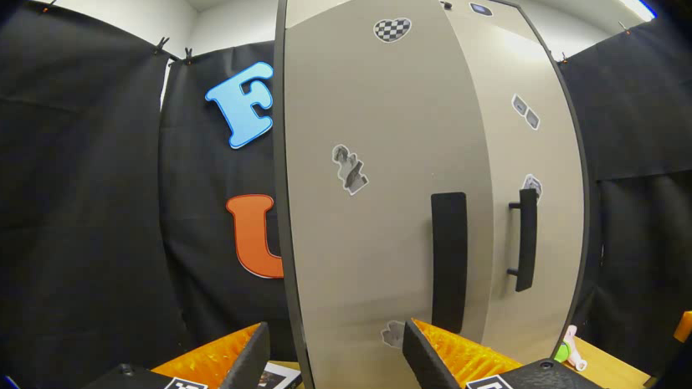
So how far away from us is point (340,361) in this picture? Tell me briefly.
About 31.1cm from the camera.
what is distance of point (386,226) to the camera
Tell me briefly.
Roughly 28.1cm.
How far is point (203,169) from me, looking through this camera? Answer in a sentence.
I'd estimate 80.9cm.
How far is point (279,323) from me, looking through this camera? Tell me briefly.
Estimated at 78.5cm.
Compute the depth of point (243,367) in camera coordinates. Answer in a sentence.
The camera is 8.4cm from point (243,367).
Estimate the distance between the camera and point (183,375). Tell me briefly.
Approximately 6.5cm.
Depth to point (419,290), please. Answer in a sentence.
It's about 25.7cm away.
